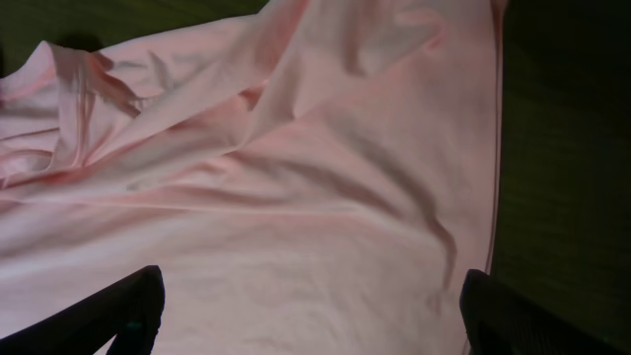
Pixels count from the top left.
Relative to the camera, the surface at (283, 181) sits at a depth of 244 mm.
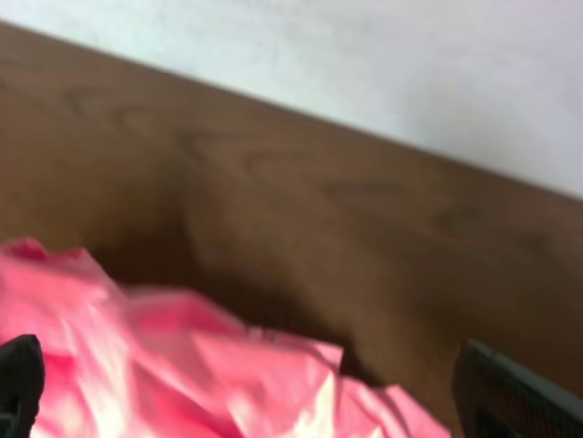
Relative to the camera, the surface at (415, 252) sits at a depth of 462 mm.
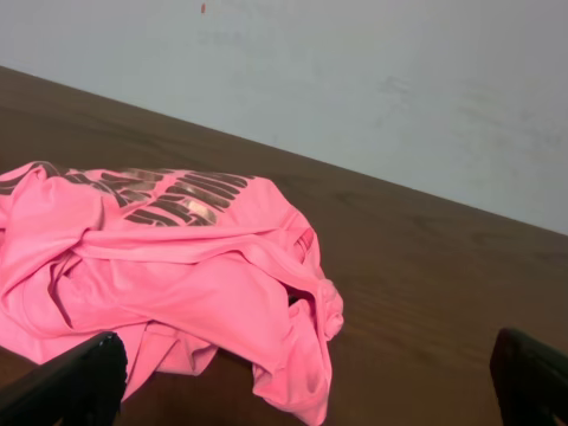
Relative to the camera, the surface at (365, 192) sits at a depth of 569 mm.
